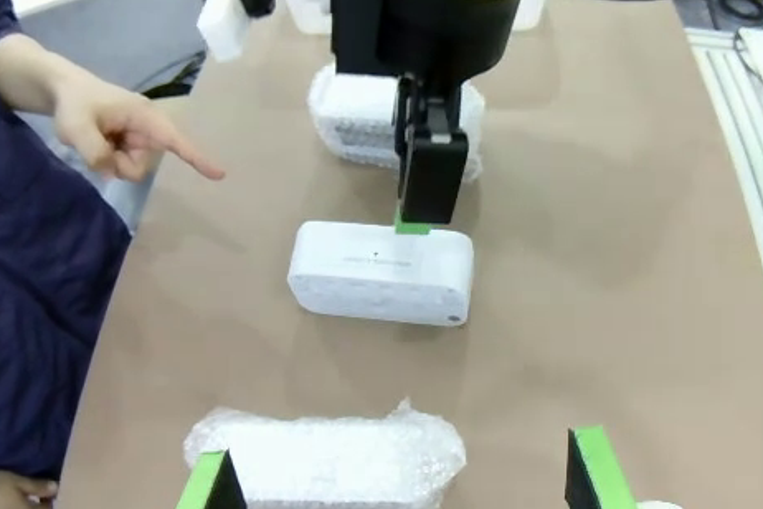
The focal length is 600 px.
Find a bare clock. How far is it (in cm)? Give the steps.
Pixel: (379, 273)
Endpoints: (290, 264), (471, 281)
Apparent span = √((471 − 290)² + (281 − 264)²) = 182 px
Real span ≈ 13.1 cm
Depth = focal length × real span / apparent span = 600 × 13.1 / 182 = 43.2 cm
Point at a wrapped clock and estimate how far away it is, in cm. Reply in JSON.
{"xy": [327, 463], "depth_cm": 35.0}
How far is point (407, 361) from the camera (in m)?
0.464
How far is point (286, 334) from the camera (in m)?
0.486
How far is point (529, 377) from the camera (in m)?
0.447
